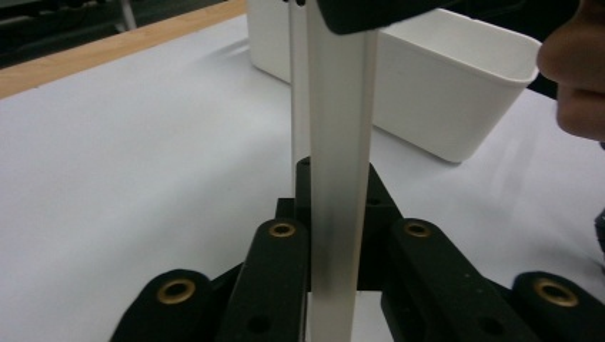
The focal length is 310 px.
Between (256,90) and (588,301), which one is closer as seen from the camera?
(588,301)

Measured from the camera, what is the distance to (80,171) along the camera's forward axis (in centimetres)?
24.4

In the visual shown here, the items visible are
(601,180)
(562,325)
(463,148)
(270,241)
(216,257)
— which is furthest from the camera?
(601,180)

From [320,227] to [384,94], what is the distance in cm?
23.8

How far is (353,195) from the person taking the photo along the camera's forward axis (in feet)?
0.221

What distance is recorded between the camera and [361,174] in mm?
65

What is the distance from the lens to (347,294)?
80 millimetres

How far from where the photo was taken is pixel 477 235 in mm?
242

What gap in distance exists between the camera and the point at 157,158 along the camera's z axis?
0.261m

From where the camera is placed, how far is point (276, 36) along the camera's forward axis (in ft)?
1.041

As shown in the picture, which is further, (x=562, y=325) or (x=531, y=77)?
(x=531, y=77)

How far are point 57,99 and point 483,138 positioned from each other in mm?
399

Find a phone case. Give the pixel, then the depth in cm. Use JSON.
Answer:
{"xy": [336, 164], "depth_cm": 6.4}

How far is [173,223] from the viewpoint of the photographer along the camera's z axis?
222 mm

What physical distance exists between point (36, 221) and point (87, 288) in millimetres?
70

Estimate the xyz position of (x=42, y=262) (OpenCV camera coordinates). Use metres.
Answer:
(-0.164, 0.058, 0.194)

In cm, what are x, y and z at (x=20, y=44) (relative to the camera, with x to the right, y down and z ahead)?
(-137.8, -62.1, 150.7)

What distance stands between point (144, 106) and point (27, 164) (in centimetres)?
10.6
